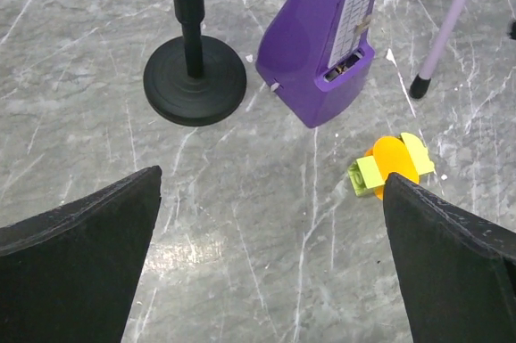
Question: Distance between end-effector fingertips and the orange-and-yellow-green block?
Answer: About 27 cm.

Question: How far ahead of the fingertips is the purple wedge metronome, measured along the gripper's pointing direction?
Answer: About 20 cm.

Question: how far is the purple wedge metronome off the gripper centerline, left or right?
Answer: 3 cm right.

